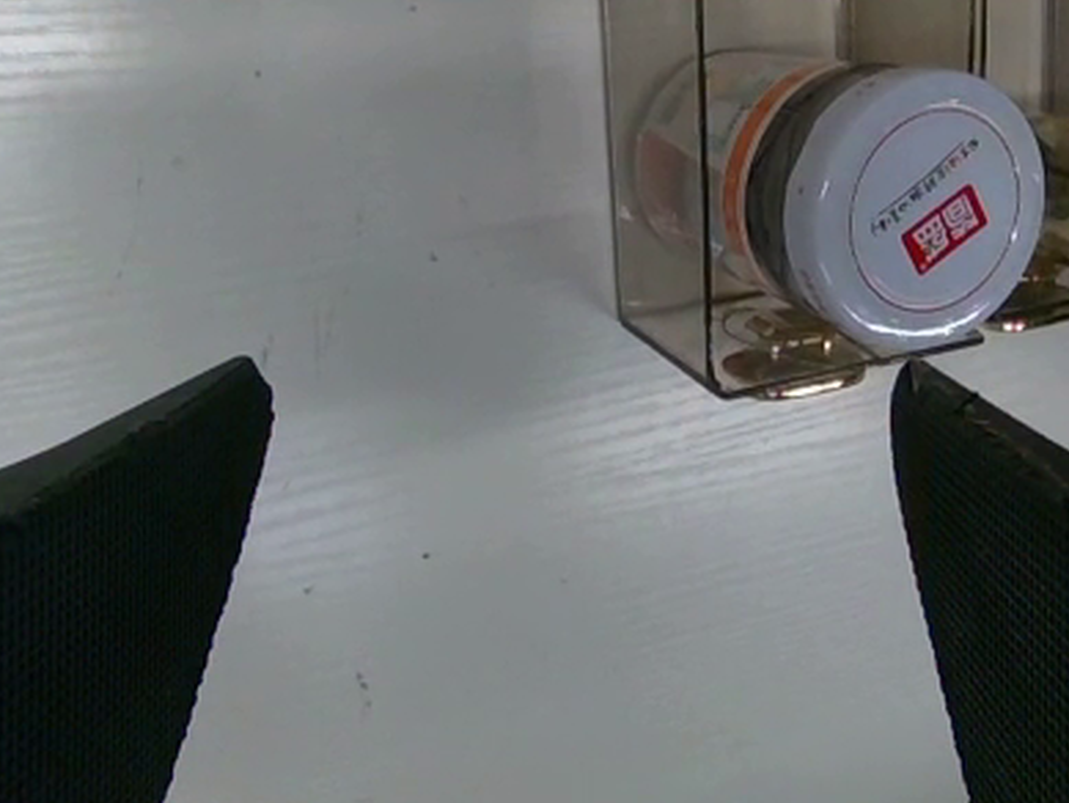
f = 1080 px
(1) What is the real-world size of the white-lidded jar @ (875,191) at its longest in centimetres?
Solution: About 10.2 centimetres.
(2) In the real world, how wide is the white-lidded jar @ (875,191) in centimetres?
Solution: About 5.4 centimetres.
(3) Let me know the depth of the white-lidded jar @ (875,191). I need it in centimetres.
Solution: About 22.4 centimetres.
